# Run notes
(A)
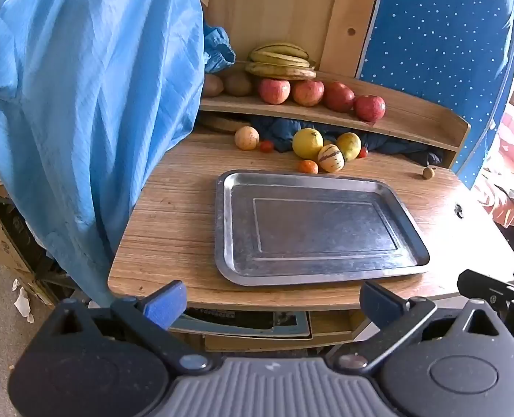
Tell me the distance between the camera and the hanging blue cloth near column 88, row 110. 27.2 centimetres
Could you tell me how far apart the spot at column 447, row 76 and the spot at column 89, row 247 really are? 87.0 centimetres
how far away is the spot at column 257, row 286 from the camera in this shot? 27.9 centimetres
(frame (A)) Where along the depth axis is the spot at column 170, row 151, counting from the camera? 46.9 centimetres
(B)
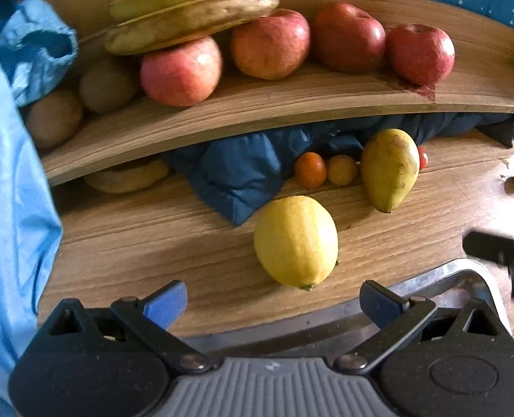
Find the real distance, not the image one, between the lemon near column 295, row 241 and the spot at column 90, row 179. 21.6 centimetres
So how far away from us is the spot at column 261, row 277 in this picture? 19.9 centimetres
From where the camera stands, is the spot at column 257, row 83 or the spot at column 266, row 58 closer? The spot at column 266, row 58
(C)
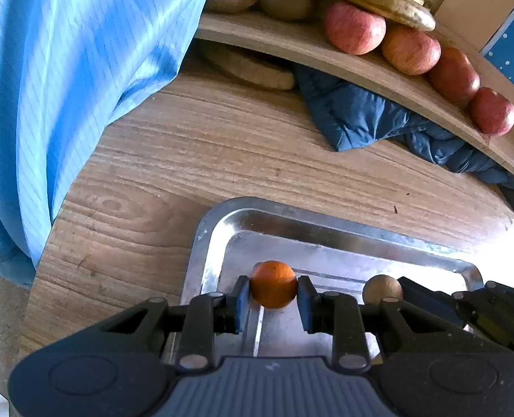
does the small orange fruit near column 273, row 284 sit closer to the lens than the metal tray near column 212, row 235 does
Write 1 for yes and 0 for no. 1
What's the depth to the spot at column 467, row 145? 26.5 centimetres
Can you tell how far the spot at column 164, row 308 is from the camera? 8.6 centimetres
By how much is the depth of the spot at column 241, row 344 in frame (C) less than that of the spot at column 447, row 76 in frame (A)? 33.8 centimetres
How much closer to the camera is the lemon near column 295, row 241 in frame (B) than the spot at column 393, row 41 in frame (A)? 31.5 centimetres
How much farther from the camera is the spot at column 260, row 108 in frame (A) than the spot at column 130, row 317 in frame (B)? 42.5 centimetres
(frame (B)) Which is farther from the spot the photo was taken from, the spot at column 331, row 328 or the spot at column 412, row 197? The spot at column 412, row 197
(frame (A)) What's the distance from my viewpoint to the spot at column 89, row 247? 37.8 centimetres
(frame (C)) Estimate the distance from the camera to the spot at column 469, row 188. 28.8 centimetres
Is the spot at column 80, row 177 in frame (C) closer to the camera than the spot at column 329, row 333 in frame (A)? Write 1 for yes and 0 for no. 1
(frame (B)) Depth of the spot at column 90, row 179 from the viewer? 23.8 centimetres
